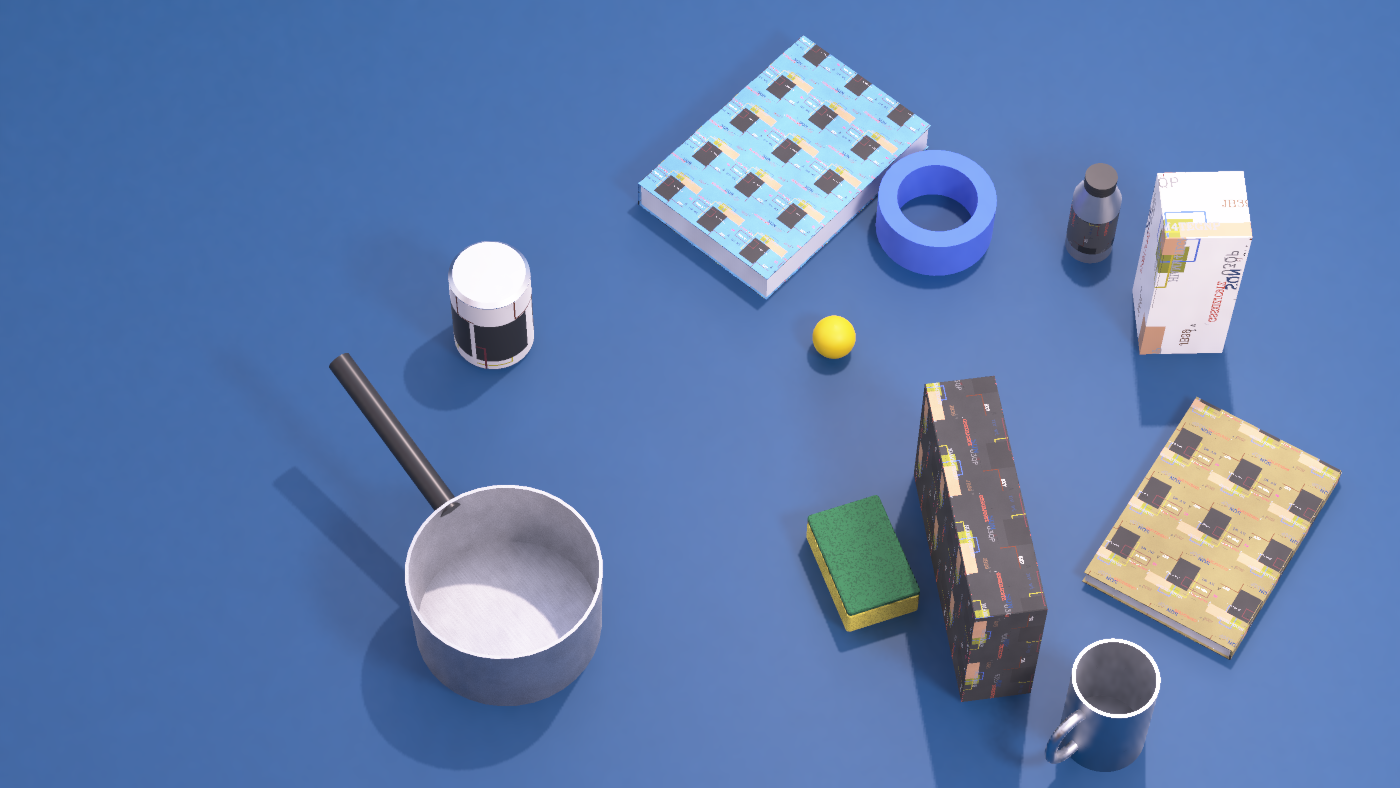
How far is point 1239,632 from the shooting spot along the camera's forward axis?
2.92 m

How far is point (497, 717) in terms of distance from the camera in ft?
9.48

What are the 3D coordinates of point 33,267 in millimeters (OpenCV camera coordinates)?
(-626, -119, 3131)

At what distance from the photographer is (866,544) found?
2.94 m

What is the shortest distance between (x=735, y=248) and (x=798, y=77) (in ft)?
0.68

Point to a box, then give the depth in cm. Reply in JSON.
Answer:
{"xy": [1191, 262], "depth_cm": 295.9}

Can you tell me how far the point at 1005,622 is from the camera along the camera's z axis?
278.0 centimetres

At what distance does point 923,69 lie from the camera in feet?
10.70

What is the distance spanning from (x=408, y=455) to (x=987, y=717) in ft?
1.81

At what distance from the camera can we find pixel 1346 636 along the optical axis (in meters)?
2.94

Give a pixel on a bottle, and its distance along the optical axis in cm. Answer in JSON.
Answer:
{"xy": [1094, 215], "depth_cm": 307.6}

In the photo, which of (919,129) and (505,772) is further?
(919,129)

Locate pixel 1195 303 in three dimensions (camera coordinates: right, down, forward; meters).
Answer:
(0.449, -0.082, 3.017)

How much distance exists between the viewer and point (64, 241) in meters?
3.15

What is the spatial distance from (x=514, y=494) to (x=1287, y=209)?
2.671 ft

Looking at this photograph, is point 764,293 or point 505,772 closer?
point 505,772

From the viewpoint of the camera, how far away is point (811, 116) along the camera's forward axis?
3186 mm

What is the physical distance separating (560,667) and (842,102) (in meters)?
0.66
